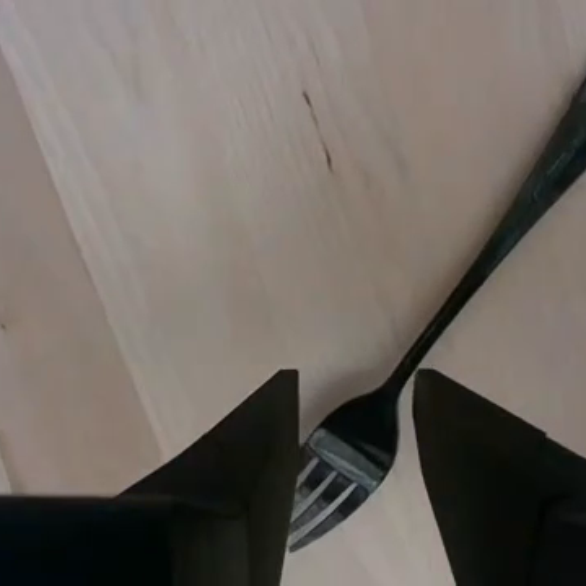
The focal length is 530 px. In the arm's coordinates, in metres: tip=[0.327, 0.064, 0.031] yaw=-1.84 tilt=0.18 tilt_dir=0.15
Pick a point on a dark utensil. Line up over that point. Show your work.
Dark utensil: at (350, 446)
Going straight down, the gripper lands at: (352, 337)
Offset right in the image ≈ 0.000 m
Offset up in the image ≈ -0.029 m
Image right, in the arm's axes = (cos(yaw), sin(yaw)) = (cos(-1.84), sin(-1.84)) = (-0.266, -0.964)
Image up, in the arm's axes = (-sin(yaw), cos(yaw)) = (0.964, -0.266)
Move = offset right · image right + offset up · image up = 0.000 · (-0.266, -0.964) + (-0.029) · (0.964, -0.266) = (-0.028, 0.008) m
Target = tip + move = (0.327, 0.064) + (-0.028, 0.008) = (0.299, 0.072) m
Length of the move = √((-0.028)² + 0.008²) = 0.029 m
Already lined up (within 0.02 m)? 0.029 ≥ 0.02, so no
